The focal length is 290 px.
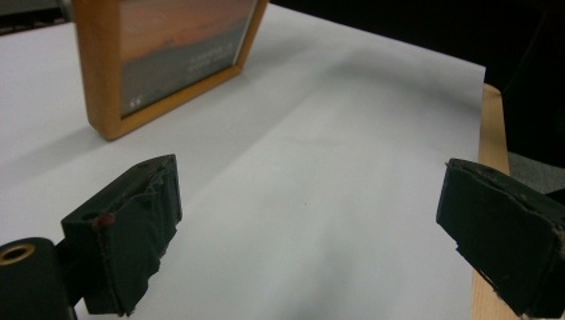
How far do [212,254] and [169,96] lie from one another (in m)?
0.15

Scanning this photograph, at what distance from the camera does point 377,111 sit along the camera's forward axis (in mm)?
308

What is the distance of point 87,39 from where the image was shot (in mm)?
167

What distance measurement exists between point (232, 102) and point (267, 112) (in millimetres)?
37

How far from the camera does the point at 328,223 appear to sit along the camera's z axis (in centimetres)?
18.9

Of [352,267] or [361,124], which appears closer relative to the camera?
[352,267]

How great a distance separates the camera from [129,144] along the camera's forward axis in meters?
0.22

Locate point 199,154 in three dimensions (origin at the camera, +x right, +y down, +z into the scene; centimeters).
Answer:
(-6.4, -0.5, 22.2)

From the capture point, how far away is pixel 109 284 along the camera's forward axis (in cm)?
6.2

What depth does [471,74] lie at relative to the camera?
42.9cm

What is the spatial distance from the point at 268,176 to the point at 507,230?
0.16 m

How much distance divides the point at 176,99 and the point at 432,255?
0.765 ft

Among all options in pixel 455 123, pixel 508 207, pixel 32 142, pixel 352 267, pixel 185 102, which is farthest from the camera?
pixel 455 123

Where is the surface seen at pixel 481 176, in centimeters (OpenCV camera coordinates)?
(5.3, 0.4, 7.7)

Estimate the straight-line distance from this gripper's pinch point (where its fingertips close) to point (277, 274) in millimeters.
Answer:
72

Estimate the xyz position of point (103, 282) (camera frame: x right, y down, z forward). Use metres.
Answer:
(-0.038, 0.026, 0.061)

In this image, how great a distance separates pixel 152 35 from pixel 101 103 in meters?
0.06

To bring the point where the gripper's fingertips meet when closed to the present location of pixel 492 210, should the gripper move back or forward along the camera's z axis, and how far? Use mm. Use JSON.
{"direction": "back", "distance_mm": 41}

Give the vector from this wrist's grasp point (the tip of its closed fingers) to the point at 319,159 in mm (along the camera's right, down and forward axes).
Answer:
(20, -8, 122)

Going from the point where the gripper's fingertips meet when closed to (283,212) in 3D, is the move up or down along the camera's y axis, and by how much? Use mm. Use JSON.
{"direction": "down", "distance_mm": 27}

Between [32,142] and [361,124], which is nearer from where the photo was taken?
[32,142]

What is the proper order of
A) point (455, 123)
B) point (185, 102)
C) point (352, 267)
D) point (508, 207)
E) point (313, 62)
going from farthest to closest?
point (313, 62), point (455, 123), point (185, 102), point (352, 267), point (508, 207)

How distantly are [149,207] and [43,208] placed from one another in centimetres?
14.4

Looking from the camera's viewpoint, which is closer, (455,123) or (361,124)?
(361,124)

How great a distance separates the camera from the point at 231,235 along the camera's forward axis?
17.2 cm

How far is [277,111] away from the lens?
0.927 feet

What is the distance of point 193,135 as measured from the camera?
23.8 centimetres
